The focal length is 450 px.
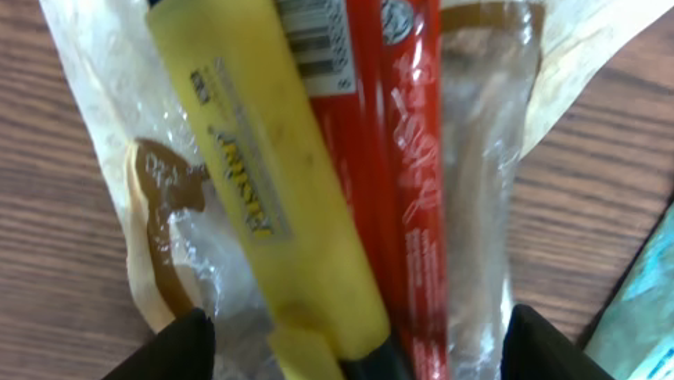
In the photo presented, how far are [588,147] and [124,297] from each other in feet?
0.488

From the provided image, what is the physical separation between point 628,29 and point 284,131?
8.5 cm

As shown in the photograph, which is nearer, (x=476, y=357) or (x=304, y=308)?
(x=304, y=308)

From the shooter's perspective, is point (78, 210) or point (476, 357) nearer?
point (476, 357)

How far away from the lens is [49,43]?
0.124m

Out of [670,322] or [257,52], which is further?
[670,322]

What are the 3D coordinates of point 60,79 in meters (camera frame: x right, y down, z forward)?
(-0.077, -0.031, 0.126)

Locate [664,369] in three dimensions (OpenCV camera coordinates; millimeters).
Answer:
(91, 50, 123)

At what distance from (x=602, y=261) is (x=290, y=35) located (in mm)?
119

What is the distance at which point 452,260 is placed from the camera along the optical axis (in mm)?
107

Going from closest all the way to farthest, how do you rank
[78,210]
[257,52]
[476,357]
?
1. [257,52]
2. [476,357]
3. [78,210]

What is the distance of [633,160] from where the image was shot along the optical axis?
0.130 metres

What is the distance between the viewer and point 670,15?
0.119m

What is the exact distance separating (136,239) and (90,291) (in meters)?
0.037

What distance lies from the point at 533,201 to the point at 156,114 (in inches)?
4.22

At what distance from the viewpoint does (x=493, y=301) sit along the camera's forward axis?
0.369ft

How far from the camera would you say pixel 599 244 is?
0.452ft

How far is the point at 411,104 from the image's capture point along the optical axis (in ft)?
0.270

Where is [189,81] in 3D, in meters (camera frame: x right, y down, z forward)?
(-0.028, -0.020, 0.084)

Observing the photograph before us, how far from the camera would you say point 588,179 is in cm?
13.2

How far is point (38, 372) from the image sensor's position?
15.1 centimetres

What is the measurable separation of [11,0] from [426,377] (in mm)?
143

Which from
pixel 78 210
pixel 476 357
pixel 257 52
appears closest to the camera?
pixel 257 52
